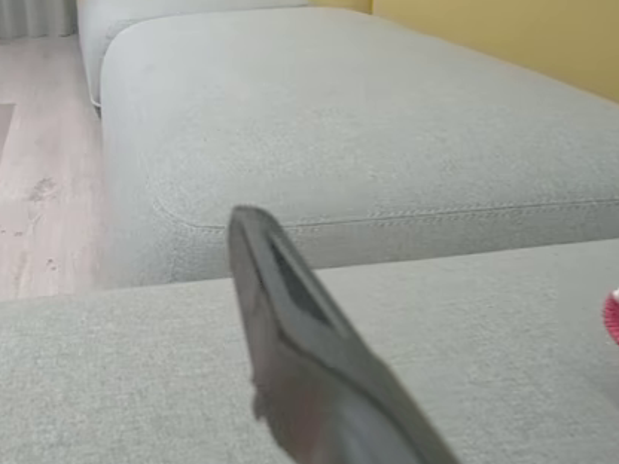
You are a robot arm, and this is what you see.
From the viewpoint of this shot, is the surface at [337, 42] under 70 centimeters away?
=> no
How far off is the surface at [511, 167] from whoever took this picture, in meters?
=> 0.713 meters
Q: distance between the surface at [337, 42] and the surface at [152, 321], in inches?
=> 35.6 inches
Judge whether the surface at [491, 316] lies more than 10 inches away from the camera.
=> yes
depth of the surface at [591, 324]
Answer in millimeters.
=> 401 millimeters
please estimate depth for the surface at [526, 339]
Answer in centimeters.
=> 38.5 centimeters
